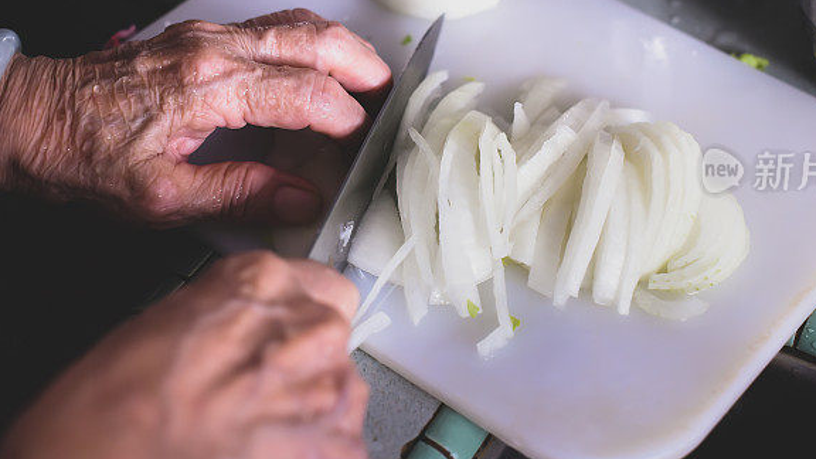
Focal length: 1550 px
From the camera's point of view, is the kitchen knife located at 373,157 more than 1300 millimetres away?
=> No.
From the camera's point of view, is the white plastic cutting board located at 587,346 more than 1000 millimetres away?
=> No.
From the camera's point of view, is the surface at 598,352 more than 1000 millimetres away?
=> No.
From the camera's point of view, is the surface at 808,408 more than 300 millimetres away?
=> Yes.
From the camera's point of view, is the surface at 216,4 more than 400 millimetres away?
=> Yes.
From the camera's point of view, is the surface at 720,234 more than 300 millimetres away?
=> Yes.
